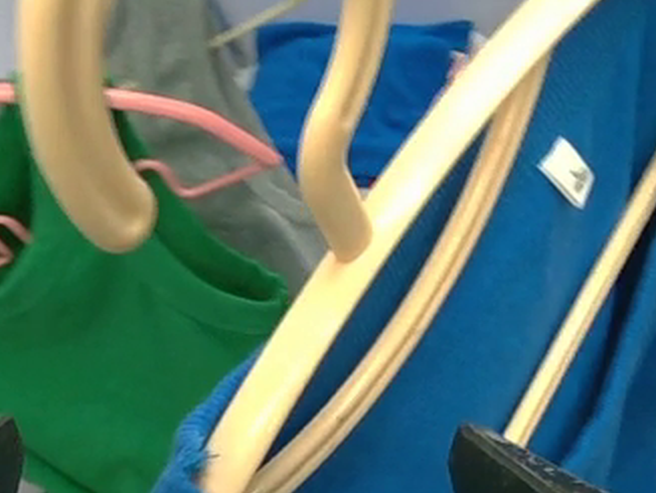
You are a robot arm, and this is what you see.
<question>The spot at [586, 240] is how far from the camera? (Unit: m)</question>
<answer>about 0.222 meters</answer>
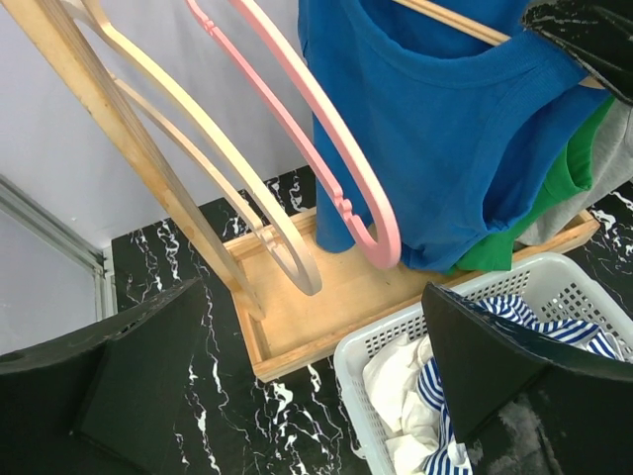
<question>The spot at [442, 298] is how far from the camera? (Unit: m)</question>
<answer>about 0.129 meters</answer>
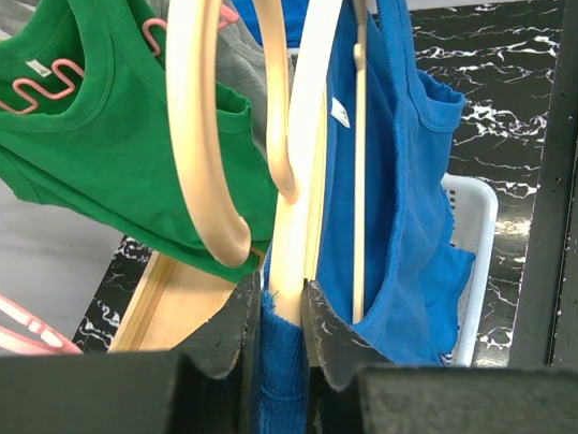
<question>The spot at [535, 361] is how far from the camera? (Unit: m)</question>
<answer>about 0.481 meters</answer>
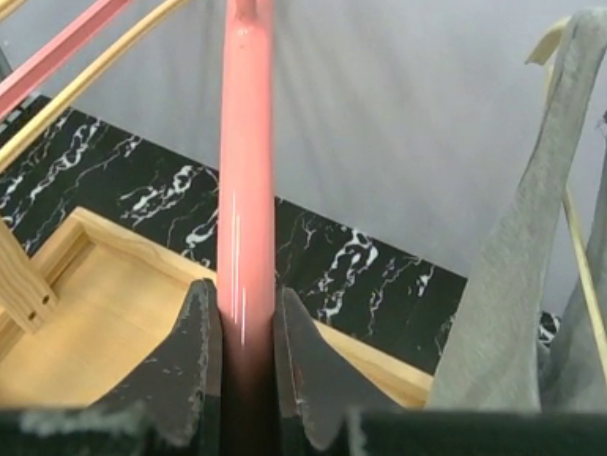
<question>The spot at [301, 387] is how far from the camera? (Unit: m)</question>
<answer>about 0.085 meters</answer>
